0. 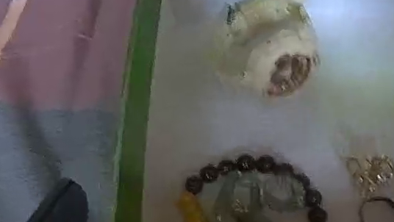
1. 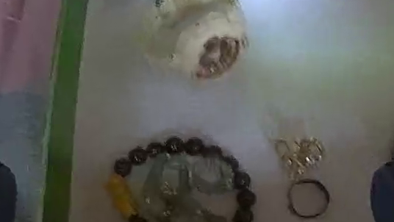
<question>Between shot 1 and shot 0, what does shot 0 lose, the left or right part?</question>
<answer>Right.</answer>
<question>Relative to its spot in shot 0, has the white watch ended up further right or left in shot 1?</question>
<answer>Left.</answer>
